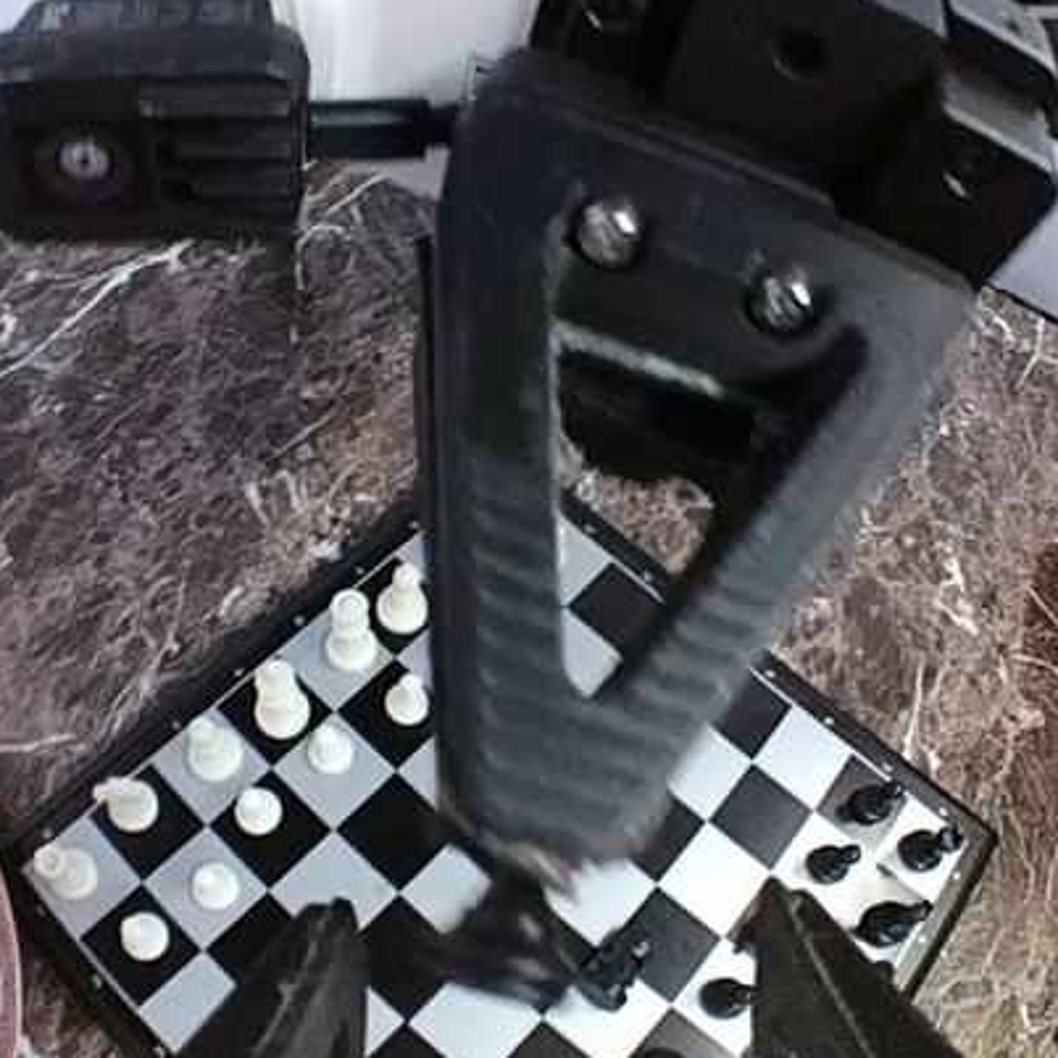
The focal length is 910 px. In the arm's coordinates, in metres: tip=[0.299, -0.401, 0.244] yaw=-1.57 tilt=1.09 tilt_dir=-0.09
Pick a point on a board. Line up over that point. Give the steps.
Board: pixel (767, 780)
Where the gripper would land: (444, 1019)
Error right in the image ≈ 0.119 m
Error up in the image ≈ 0.090 m
Image right, in the arm's axes = (cos(yaw), sin(yaw)) = (cos(-1.57), sin(-1.57)) = (0.001, -1.000)
Image up, in the arm's axes = (-sin(yaw), cos(yaw)) = (1.000, 0.001)
Move = error right × image right + error up × image up = 0.119 × (0.001, -1.000) + 0.090 × (1.000, 0.001) = (0.090, -0.119) m
New position = tip + move = (0.299, -0.401) + (0.090, -0.119) = (0.389, -0.520) m
Length of the move = √(0.090² + (-0.119)²) = 0.149 m
Lined up to begin with (within 0.02 m)? 0.149 ≥ 0.02, so no
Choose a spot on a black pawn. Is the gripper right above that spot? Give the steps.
Black pawn: pixel (827, 864)
Where the gripper would land: (444, 1019)
Error right in the image ≈ 0.138 m
Error up in the image ≈ 0.053 m
Image right, in the arm's axes = (cos(yaw), sin(yaw)) = (cos(-1.57), sin(-1.57)) = (0.001, -1.000)
Image up, in the arm's axes = (-sin(yaw), cos(yaw)) = (1.000, 0.001)
Move = error right × image right + error up × image up = 0.138 × (0.001, -1.000) + 0.053 × (1.000, 0.001) = (0.053, -0.138) m
New position = tip + move = (0.299, -0.401) + (0.053, -0.138) = (0.352, -0.539) m
Length of the move = √(0.053² + (-0.138)²) = 0.148 m
Lined up (within 0.02 m)? 0.148 ≥ 0.02, so no
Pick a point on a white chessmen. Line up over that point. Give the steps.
White chessmen: pixel (398, 609)
Where the gripper would land: (444, 1019)
Error right in the image ≈ -0.024 m
Error up in the image ≈ 0.149 m
Image right, in the arm's axes = (cos(yaw), sin(yaw)) = (cos(-1.57), sin(-1.57)) = (0.001, -1.000)
Image up, in the arm's axes = (-sin(yaw), cos(yaw)) = (1.000, 0.001)
Move = error right × image right + error up × image up = -0.024 × (0.001, -1.000) + 0.149 × (1.000, 0.001) = (0.149, 0.024) m
New position = tip + move = (0.299, -0.401) + (0.149, 0.024) = (0.448, -0.377) m
Length of the move = √(0.149² + 0.024²) = 0.151 m
Lined up to begin with (within 0.02 m)? 0.151 ≥ 0.02, so no
